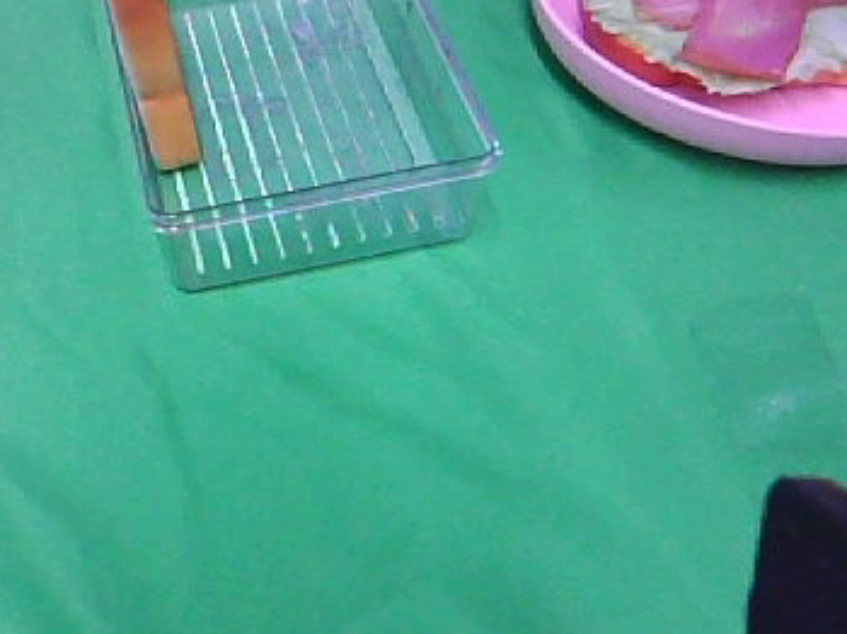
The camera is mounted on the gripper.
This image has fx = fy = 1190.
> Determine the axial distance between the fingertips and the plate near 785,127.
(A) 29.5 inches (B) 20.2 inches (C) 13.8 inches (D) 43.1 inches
(C) 13.8 inches
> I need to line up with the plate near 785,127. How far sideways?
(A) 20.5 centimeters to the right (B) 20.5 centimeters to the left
(A) 20.5 centimeters to the right
